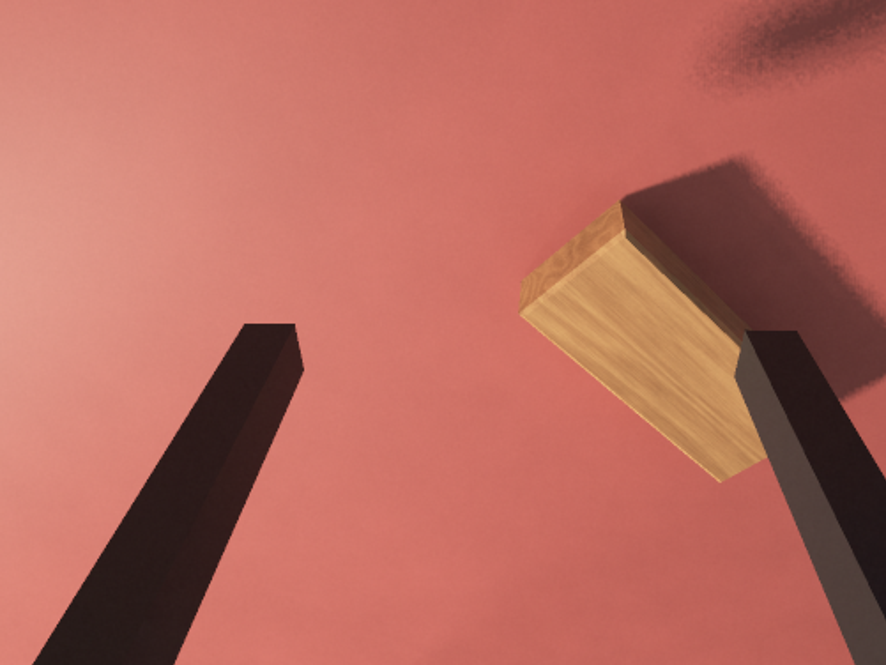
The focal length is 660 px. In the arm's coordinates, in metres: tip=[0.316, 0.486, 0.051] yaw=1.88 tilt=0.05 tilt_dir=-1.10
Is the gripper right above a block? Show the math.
Block: at (648, 336)
Going straight down, the gripper lands at: (529, 214)
Error right in the image ≈ 0.033 m
Error up in the image ≈ -0.025 m
Image right, in the arm's axes = (cos(yaw), sin(yaw)) = (cos(1.88), sin(1.88)) = (-0.304, 0.953)
Image up, in the arm's axes = (-sin(yaw), cos(yaw)) = (-0.953, -0.304)
Move = error right × image right + error up × image up = 0.033 × (-0.304, 0.953) + (-0.025) × (-0.953, -0.304) = (0.014, 0.039) m
Target = tip + move = (0.316, 0.486) + (0.014, 0.039) = (0.330, 0.525) m
Length of the move = √(0.014² + 0.039²) = 0.041 m
Lined up (within 0.02 m)? 0.041 ≥ 0.02, so no
